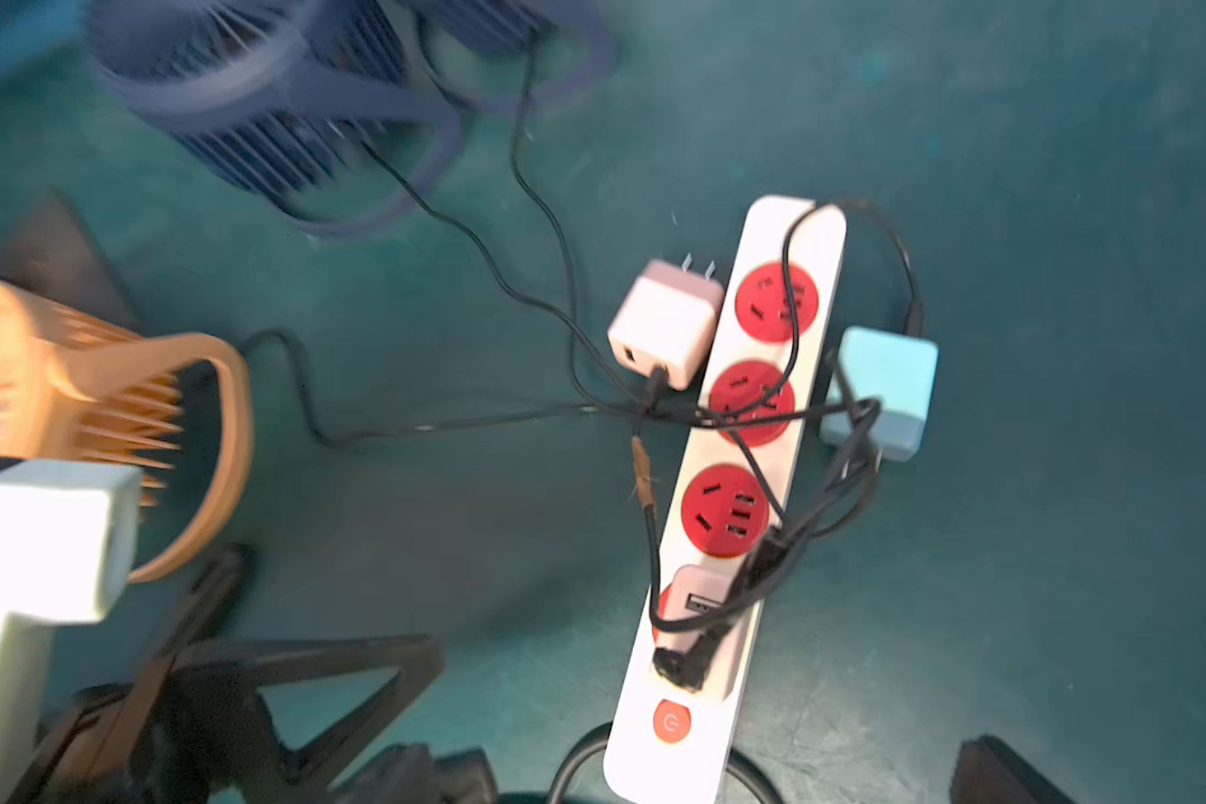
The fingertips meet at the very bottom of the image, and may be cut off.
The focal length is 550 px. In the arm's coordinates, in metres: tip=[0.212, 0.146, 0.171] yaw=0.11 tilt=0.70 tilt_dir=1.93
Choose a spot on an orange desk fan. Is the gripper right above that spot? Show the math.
Orange desk fan: pixel (31, 352)
Going straight down, the gripper lands at: (765, 670)
Offset right in the picture ≈ -0.329 m
Offset up in the picture ≈ 0.130 m
Picture right, in the arm's axes = (cos(yaw), sin(yaw)) = (cos(0.11), sin(0.11)) = (0.994, 0.110)
Picture up, in the arm's axes = (-sin(yaw), cos(yaw)) = (-0.110, 0.994)
Move = offset right * picture right + offset up * picture up = -0.329 * (0.994, 0.110) + 0.130 * (-0.110, 0.994) = (-0.341, 0.093) m
New position = tip + move = (0.212, 0.146) + (-0.341, 0.093) = (-0.129, 0.239) m
Length of the move = sqrt((-0.341)^2 + 0.093^2) = 0.353 m
Lined up (within 0.02 m)? 0.353 >= 0.02, so no
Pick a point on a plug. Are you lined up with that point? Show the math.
Plug: pixel (664, 324)
Going straight down, the gripper lands at: (765, 670)
Offset right in the picture ≈ -0.043 m
Offset up in the picture ≈ 0.151 m
Picture right, in the arm's axes = (cos(yaw), sin(yaw)) = (cos(0.11), sin(0.11)) = (0.994, 0.110)
Picture up, in the arm's axes = (-sin(yaw), cos(yaw)) = (-0.110, 0.994)
Move = offset right * picture right + offset up * picture up = -0.043 * (0.994, 0.110) + 0.151 * (-0.110, 0.994) = (-0.059, 0.145) m
New position = tip + move = (0.212, 0.146) + (-0.059, 0.145) = (0.153, 0.291) m
Length of the move = sqrt((-0.059)^2 + 0.145^2) = 0.157 m
Lined up (within 0.02 m)? 0.157 >= 0.02, so no
